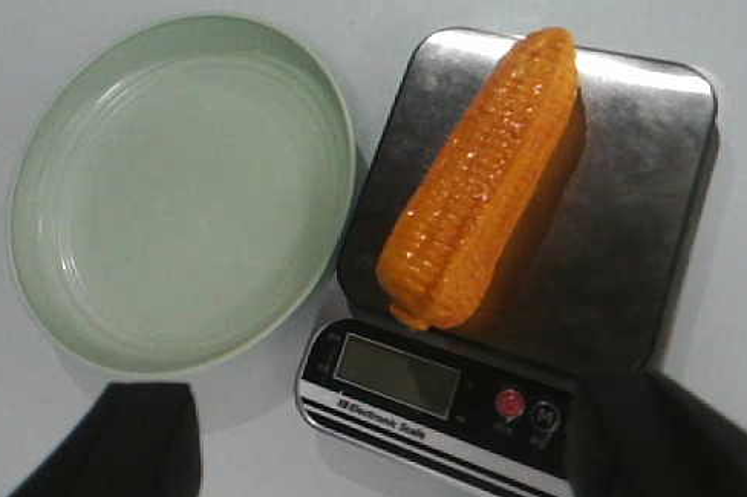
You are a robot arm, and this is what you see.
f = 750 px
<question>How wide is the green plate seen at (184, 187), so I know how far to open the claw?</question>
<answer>Around 7.7 inches across.</answer>
